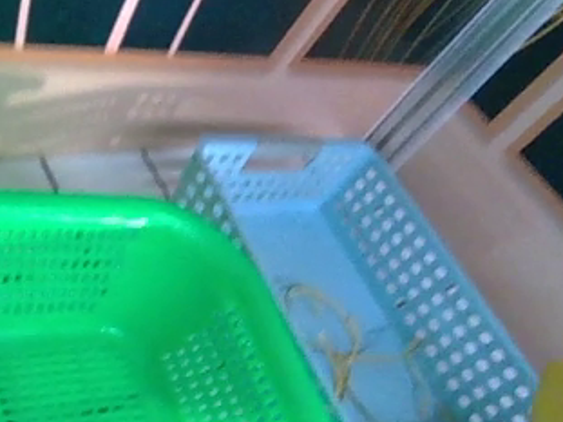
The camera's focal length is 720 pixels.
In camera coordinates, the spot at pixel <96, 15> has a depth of 44 cm.
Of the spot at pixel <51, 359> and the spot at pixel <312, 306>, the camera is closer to the spot at pixel <51, 359>.
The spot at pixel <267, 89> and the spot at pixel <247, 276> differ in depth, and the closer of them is the spot at pixel <247, 276>.
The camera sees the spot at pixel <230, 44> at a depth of 55 cm.
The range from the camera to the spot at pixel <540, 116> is 76 cm.
